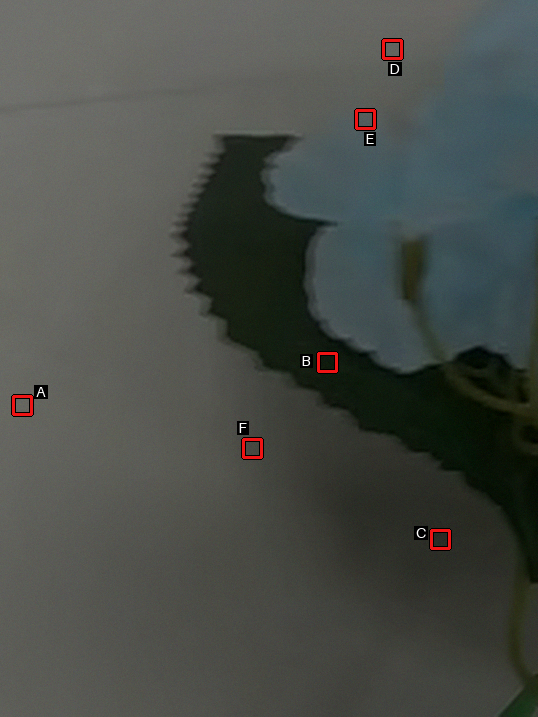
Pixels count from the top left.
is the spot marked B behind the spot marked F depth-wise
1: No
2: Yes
1
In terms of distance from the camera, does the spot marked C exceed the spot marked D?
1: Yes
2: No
2
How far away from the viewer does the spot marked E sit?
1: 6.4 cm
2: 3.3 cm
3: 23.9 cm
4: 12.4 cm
3
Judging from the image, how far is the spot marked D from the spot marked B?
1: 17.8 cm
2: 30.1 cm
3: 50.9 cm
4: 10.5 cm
4
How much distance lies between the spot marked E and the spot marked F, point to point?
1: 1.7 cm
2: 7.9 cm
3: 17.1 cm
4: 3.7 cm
2
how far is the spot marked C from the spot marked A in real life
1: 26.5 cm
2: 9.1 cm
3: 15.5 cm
2
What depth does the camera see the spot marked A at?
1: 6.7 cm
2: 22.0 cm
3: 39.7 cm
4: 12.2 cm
2
